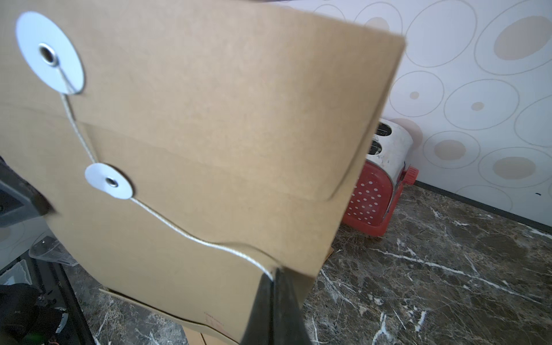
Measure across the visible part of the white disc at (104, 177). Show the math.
Actual size ≈ 2.9 cm
Endpoints: (86, 169), (133, 191)
Apparent size = √((133 − 86)² + (191 − 169)²) = 52 px
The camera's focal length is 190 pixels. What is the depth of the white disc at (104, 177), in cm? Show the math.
Depth = focal length × actual size ÷ apparent size = 190 × 2.9 ÷ 52 = 10.6 cm
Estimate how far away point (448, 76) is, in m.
0.39
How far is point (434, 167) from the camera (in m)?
0.52
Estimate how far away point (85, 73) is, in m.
0.07
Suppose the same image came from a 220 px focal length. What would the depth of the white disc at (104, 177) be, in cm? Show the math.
Depth = focal length × actual size ÷ apparent size = 220 × 2.9 ÷ 52 = 12.3 cm
